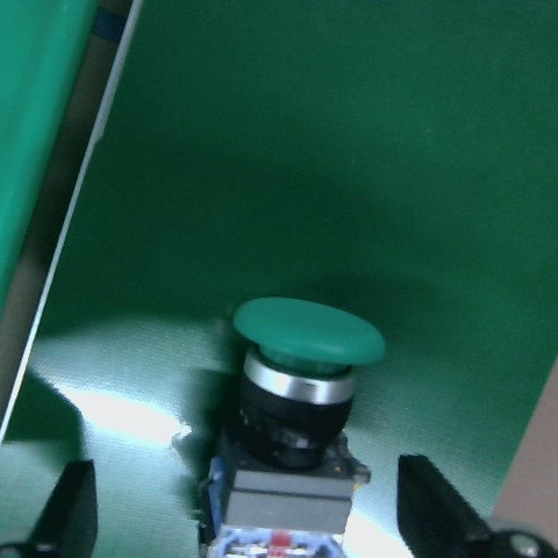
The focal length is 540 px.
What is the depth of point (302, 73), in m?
0.147
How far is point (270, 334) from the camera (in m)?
0.141
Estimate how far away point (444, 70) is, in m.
0.152
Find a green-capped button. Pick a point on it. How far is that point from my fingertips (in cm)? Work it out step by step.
Where the fingertips would meet: pixel (243, 473), depth ≈ 16.0 cm
Green-capped button: pixel (306, 336), depth ≈ 14.0 cm
Forward = object depth − fingertip depth = 14.0 − 16.0 = -2.0 cm
Right of the fingertips ≈ 1.5 cm
Down from the fingertips ≈ -4.3 cm
Distance = √(forward² + right² + down²) = √((-2.0)² + 1.5² + (-4.3)²) = 5.0 cm
